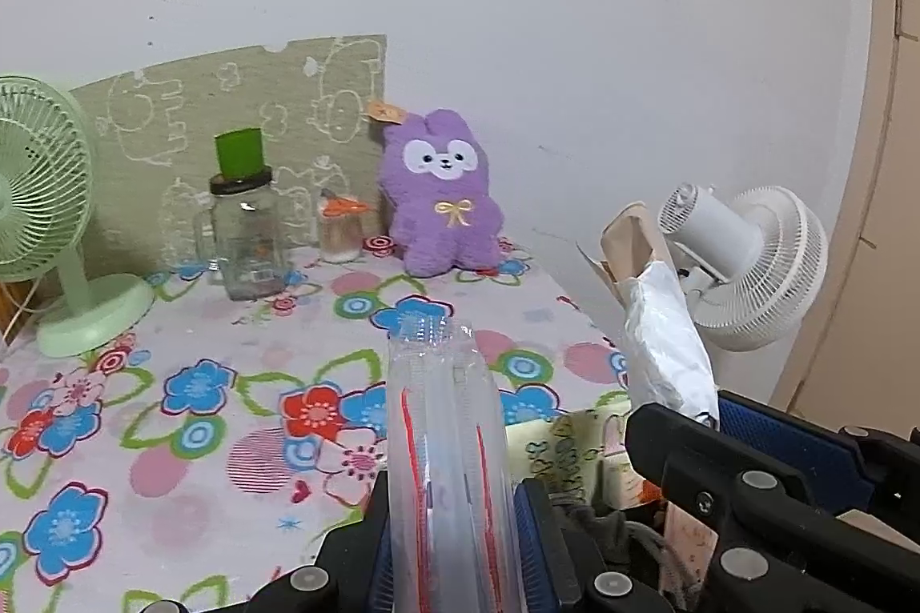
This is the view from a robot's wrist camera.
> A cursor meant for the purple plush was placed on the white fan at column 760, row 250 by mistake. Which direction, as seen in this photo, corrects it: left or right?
left
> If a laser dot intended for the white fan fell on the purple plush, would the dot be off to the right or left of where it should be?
left
